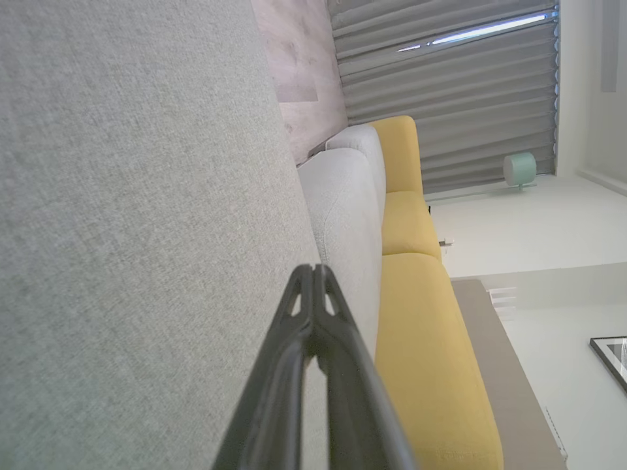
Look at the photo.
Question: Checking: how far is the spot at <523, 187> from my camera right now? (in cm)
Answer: 314.5 centimetres

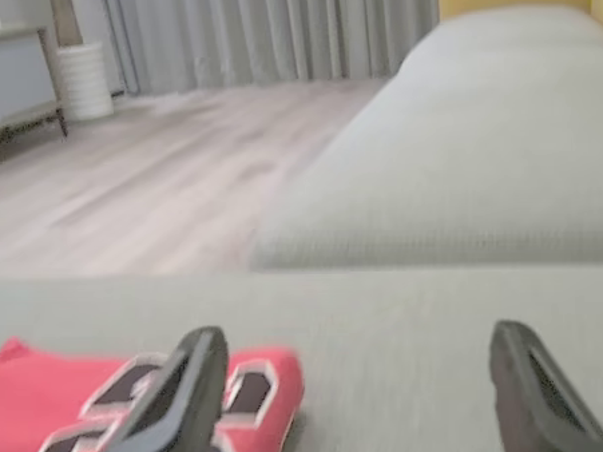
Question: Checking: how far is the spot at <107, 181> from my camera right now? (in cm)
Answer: 230.8 centimetres

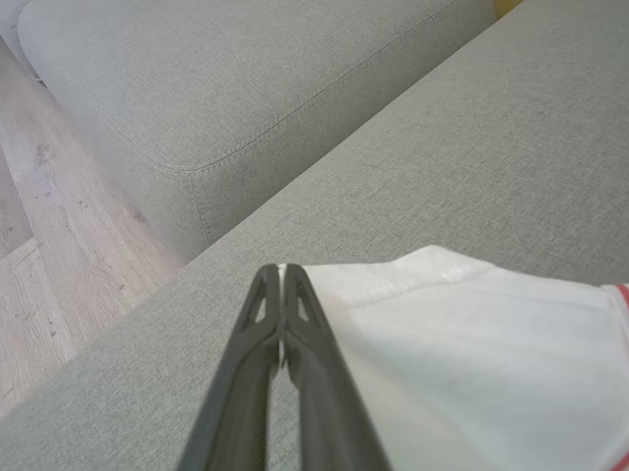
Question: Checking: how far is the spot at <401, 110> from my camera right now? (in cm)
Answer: 31.5 centimetres

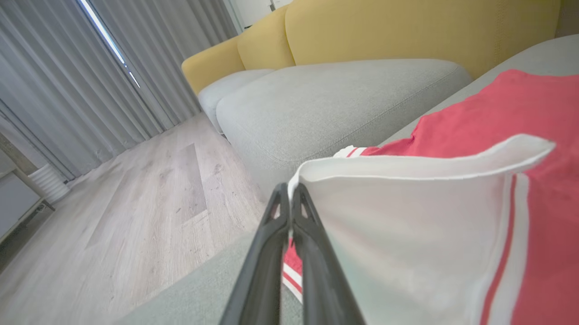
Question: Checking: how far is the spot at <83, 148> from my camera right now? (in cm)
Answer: 277.1 centimetres

